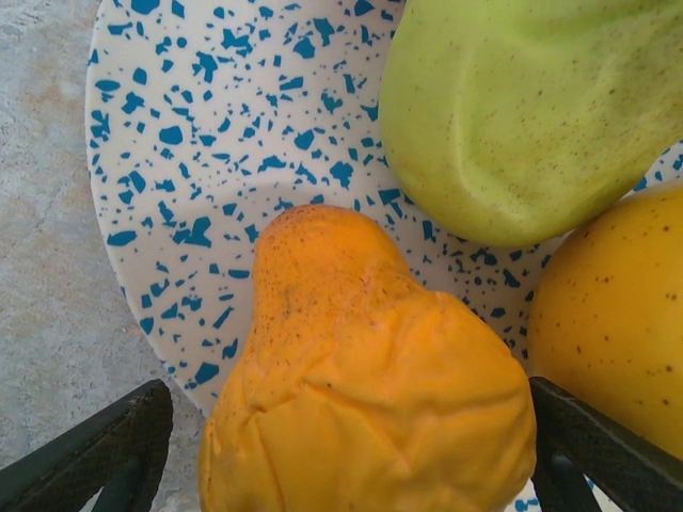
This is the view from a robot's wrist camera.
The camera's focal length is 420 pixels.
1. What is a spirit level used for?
It is used to check whether a surface is perfectly horizontal or vertical.
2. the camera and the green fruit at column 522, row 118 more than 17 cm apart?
No.
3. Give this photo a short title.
Gripper Reaching for Fruit
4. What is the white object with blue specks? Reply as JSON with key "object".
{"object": "plate"}
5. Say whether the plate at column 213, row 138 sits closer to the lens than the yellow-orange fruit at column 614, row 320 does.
No.
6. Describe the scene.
A speckled plate on a mottled grey surface holds three pieces of what looks like fruit, one green and two yellow-orange. Dark gripper fingers reach in from the bottom, on either side of a wrinkled, pear-shaped piece.
